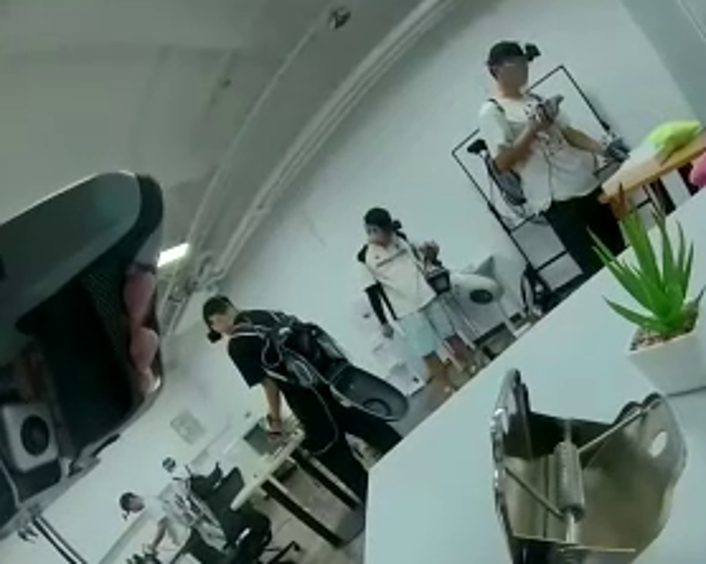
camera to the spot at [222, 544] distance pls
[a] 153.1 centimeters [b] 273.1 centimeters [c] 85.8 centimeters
[b] 273.1 centimeters
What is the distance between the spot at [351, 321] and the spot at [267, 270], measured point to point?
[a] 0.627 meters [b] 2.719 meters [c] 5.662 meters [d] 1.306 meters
[d] 1.306 meters
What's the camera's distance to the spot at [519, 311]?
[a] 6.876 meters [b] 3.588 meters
[b] 3.588 meters
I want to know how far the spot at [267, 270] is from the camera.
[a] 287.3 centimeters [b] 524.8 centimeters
[b] 524.8 centimeters
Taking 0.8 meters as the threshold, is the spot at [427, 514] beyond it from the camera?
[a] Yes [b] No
[b] No
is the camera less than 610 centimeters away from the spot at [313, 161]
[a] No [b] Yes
[b] Yes
